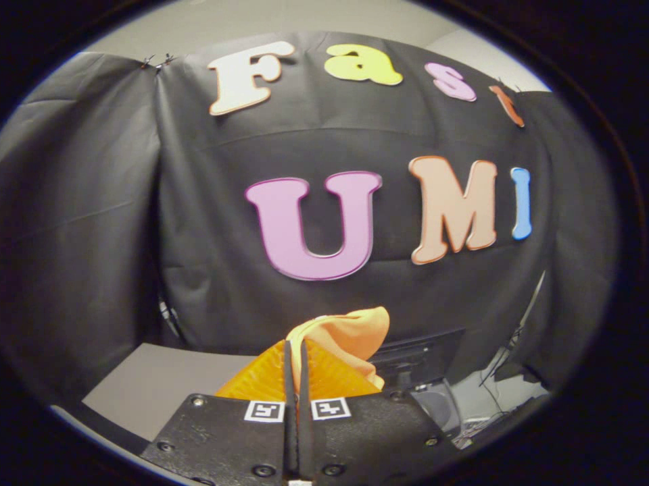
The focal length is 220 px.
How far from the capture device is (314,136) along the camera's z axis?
479 millimetres

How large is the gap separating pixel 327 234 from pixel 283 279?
17.9 centimetres

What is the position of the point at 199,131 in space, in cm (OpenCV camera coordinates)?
(-33.2, -36.5, 46.6)

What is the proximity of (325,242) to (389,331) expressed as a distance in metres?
0.39

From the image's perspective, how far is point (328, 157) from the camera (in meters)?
0.49

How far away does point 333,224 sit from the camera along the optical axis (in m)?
0.53

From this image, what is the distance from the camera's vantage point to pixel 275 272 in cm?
56.4

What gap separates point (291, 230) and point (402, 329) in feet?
1.60

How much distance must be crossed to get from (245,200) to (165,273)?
36.4 centimetres

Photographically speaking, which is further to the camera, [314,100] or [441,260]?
[441,260]

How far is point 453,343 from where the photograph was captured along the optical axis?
0.38 meters

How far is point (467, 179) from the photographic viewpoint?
502 mm

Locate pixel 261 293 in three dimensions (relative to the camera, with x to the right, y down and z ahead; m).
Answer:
(-0.172, 0.163, 0.583)

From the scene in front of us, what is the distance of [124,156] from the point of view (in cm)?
36.6

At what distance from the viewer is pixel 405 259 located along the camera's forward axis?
1.807 feet

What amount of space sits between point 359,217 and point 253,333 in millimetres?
514

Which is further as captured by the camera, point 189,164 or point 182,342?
point 182,342

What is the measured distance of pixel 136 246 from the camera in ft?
1.47

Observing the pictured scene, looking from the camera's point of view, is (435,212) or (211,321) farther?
(211,321)

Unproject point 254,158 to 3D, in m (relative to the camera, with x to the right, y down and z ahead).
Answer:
(-0.165, -0.242, 0.488)

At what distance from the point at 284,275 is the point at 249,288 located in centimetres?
11.4
